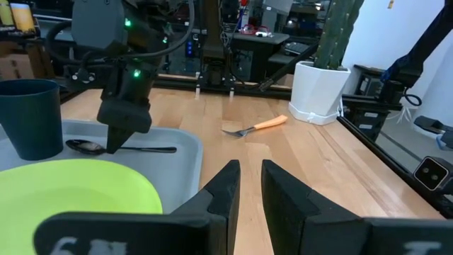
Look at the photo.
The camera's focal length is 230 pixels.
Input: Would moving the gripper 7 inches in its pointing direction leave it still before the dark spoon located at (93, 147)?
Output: Yep.
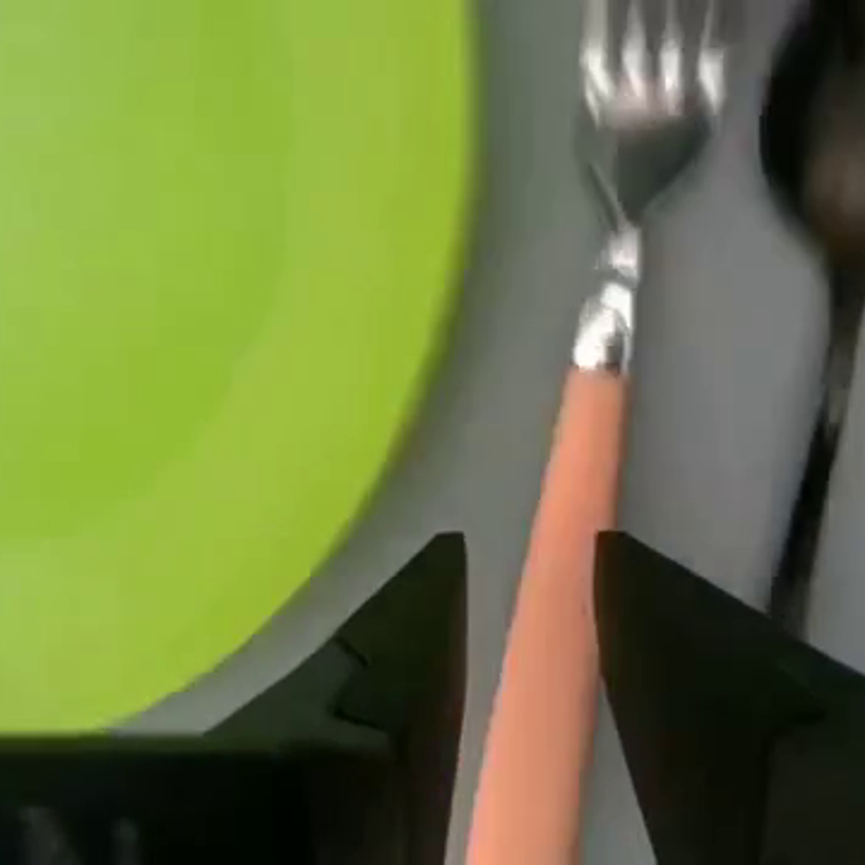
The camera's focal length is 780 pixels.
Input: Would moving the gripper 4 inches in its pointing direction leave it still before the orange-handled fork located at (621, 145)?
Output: Nope.
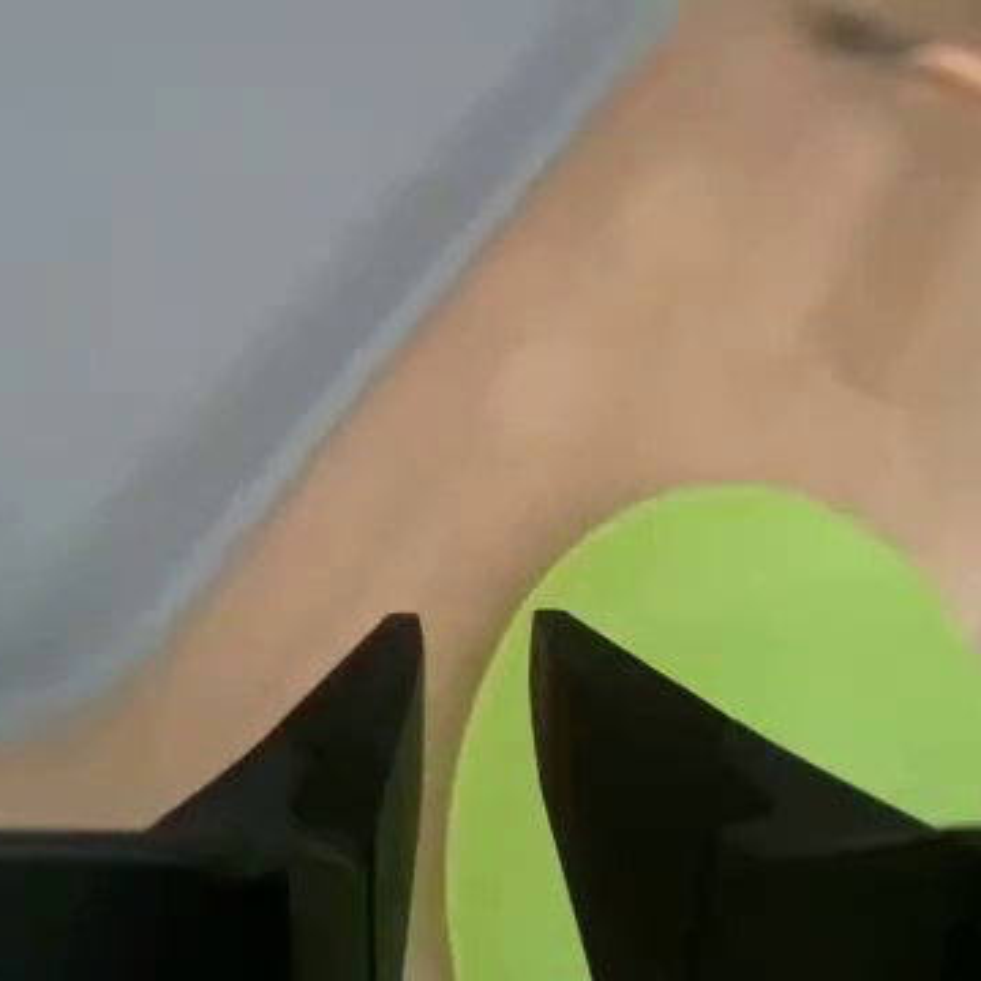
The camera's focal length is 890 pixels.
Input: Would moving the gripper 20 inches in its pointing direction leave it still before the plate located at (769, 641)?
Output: Nope.
